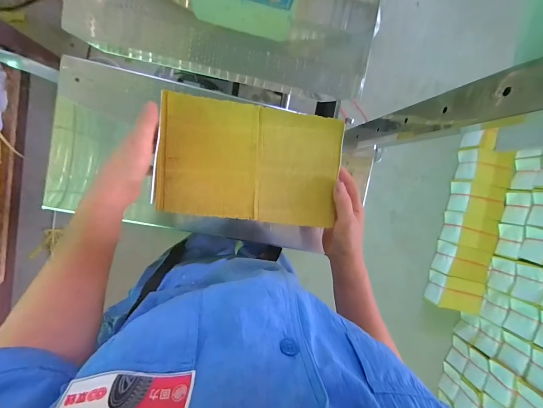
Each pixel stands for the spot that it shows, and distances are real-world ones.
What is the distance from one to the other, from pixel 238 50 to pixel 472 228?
134.8cm

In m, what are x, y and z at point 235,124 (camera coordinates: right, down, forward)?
(-0.050, -0.110, 0.375)

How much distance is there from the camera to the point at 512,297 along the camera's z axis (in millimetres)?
1226

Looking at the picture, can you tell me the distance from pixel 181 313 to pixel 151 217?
39.7 centimetres

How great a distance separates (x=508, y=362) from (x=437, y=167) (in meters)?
0.920

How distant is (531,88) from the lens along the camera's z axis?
0.195 meters

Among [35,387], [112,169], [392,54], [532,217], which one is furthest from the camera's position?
[392,54]

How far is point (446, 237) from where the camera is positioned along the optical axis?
1.348m

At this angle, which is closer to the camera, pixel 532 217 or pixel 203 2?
pixel 203 2

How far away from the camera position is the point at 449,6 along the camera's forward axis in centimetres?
116.1

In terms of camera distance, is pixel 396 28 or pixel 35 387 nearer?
pixel 35 387

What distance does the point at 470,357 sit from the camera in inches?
52.60

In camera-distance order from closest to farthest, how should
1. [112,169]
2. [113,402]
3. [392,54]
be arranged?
[113,402] → [112,169] → [392,54]

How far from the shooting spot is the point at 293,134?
1.277ft

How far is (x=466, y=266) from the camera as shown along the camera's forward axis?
4.531 feet

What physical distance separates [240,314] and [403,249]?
1.425 metres

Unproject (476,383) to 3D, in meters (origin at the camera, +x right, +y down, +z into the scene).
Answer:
(0.979, 0.856, 1.289)

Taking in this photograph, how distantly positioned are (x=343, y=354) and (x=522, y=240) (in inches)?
55.56

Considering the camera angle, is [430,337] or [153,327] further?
[430,337]

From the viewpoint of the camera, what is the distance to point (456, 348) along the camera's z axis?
55.29 inches

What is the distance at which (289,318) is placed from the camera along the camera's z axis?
24.5 cm

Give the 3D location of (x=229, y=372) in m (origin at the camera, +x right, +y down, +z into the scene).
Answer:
(-0.028, 0.111, 0.179)

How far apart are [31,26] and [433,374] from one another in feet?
7.775
